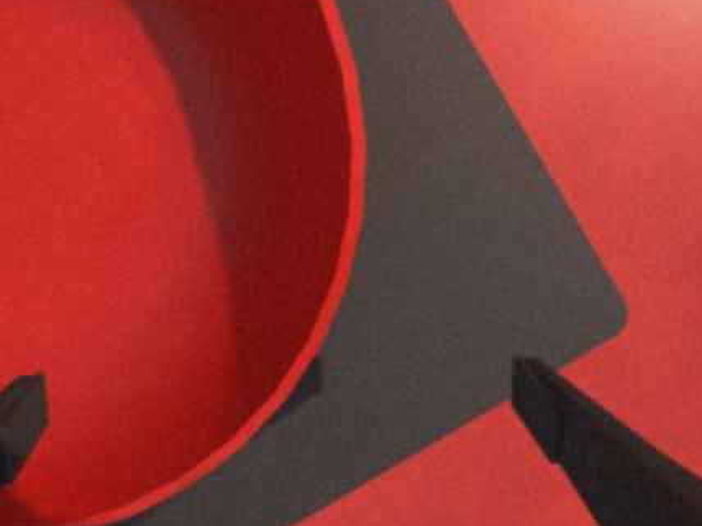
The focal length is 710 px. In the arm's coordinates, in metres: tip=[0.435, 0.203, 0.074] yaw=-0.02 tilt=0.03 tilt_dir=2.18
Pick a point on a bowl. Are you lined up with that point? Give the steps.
Bowl: at (40, 148)
Going straight down, the gripper lands at: (280, 379)
Error right in the picture ≈ -0.068 m
Error up in the picture ≈ 0.051 m
Picture right, in the arm's axes = (cos(yaw), sin(yaw)) = (cos(-0.02), sin(-0.02)) = (1.000, -0.020)
Picture up, in the arm's axes = (-sin(yaw), cos(yaw)) = (0.020, 1.000)
Move = error right × picture right + error up × picture up = -0.068 × (1.000, -0.020) + 0.051 × (0.020, 1.000) = (-0.067, 0.052) m
New position = tip + move = (0.435, 0.203) + (-0.067, 0.052) = (0.368, 0.255) m
Length of the move = √((-0.067)² + 0.052²) = 0.085 m
Lined up (within 0.02 m)? 0.085 ≥ 0.02, so no
